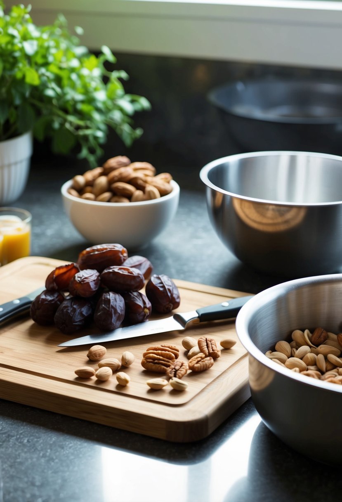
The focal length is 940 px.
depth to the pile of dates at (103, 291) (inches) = 37.5
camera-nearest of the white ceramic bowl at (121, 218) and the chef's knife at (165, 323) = chef's knife
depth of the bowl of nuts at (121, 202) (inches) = 43.4
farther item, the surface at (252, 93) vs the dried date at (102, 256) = surface at (252, 93)
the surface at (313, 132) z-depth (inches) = 46.5
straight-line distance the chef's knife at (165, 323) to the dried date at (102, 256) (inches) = 4.0
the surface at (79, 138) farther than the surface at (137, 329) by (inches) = 15.2
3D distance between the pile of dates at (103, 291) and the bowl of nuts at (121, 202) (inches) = 7.1
